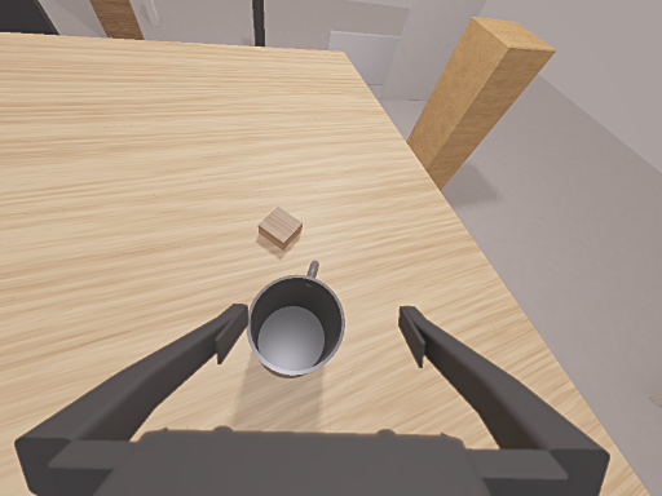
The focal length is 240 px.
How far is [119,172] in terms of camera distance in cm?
36.3

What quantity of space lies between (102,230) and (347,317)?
33.8 centimetres

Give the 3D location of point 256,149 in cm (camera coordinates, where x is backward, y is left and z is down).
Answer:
(-44.0, 13.5, -17.9)

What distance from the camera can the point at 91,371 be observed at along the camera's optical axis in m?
0.244

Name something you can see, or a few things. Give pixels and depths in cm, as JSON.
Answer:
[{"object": "block", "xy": [279, 227], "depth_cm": 34.1}, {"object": "mug", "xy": [295, 324], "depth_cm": 29.9}]

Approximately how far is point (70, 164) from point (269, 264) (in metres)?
0.329

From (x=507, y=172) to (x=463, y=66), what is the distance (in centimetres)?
148.3

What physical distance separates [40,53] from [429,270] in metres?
0.813

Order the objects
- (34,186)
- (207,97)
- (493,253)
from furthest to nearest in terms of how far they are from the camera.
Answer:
(493,253) > (207,97) > (34,186)

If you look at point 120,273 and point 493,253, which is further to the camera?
point 493,253

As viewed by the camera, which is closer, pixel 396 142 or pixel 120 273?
pixel 120 273

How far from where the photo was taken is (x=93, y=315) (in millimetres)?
267

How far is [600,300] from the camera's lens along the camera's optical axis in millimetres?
1651

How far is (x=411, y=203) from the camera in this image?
1.465 ft

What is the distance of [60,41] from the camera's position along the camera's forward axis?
485 mm

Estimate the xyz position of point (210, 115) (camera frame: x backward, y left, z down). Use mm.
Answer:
(-461, 230, -252)

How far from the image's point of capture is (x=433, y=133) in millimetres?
1334

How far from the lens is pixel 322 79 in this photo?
60.2 centimetres
